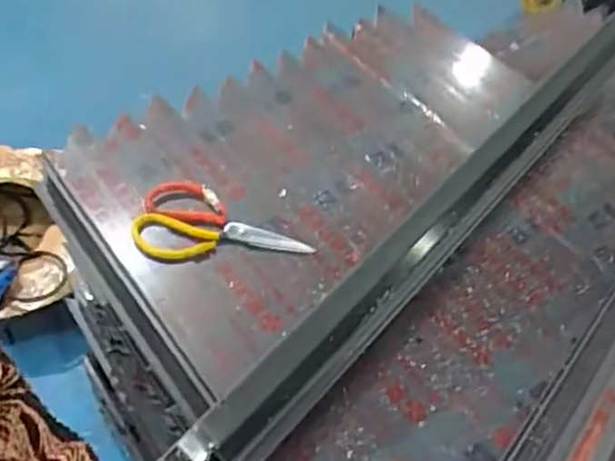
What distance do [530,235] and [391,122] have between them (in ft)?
0.816

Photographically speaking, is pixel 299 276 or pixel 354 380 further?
pixel 299 276

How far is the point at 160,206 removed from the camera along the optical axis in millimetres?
828

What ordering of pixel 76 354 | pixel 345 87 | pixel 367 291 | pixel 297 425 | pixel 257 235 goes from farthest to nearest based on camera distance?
pixel 76 354 → pixel 345 87 → pixel 257 235 → pixel 367 291 → pixel 297 425

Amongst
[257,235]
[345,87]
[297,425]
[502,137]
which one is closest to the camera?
[297,425]

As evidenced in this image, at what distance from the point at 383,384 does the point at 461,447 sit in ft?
0.320

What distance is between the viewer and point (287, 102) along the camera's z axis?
3.170ft

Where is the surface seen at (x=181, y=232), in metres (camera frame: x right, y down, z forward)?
(-0.151, 0.003, 0.800)

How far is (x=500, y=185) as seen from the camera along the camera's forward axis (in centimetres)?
87.2

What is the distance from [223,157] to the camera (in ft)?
2.990

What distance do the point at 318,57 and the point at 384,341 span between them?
0.575 m

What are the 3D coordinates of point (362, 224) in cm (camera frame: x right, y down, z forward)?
(6.8, -0.7, 83.4)

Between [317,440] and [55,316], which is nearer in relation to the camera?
[317,440]

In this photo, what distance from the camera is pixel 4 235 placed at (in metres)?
1.422

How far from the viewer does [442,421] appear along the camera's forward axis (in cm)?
67.9

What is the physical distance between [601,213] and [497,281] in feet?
0.669

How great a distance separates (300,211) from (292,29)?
13.71 inches

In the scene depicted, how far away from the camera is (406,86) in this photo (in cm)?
105.0

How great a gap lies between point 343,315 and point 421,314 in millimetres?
101

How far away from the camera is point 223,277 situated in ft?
2.518

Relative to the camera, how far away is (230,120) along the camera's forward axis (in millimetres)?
937

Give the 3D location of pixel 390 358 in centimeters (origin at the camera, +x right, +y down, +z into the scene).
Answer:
(8.7, 13.5, 70.2)

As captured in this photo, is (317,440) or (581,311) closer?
(317,440)
